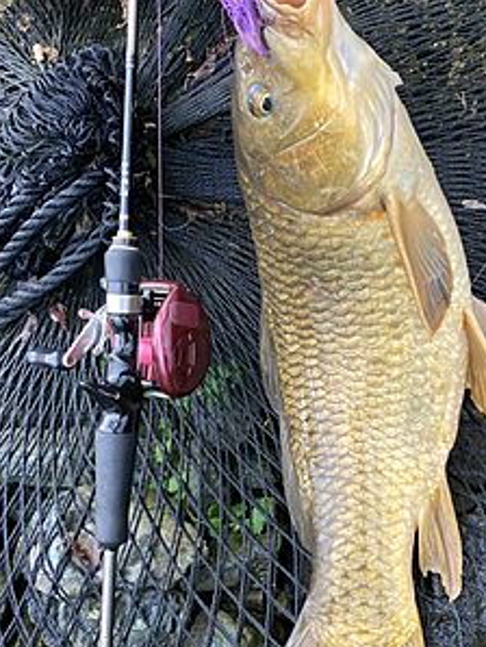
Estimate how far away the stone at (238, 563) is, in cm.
70.3
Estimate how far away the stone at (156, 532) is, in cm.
70.3
